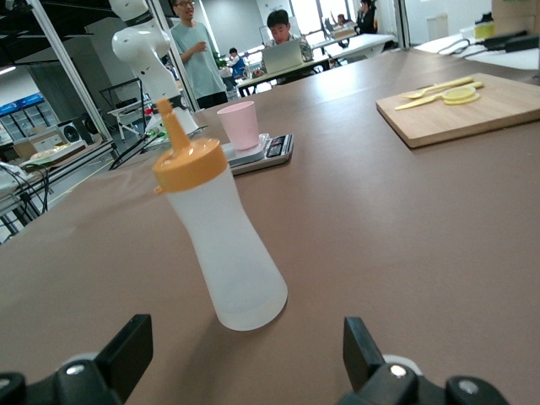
(1) Which fits the blank to make this false, farther from or closer to: 'the bottle at 246,286 is ___ the camera than the cup at 237,117'? Answer in JSON.
Solution: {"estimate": "farther from"}
(2) Rotate this image 180 degrees: would the bottle at 246,286 then appear higher than the cup at 237,117? Answer in JSON.
Solution: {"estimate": "yes"}
(3) Which is safer from a crop that removes the bottom part of the photo, the cup at 237,117 or the bottle at 246,286? Answer in JSON.
Solution: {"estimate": "the cup"}
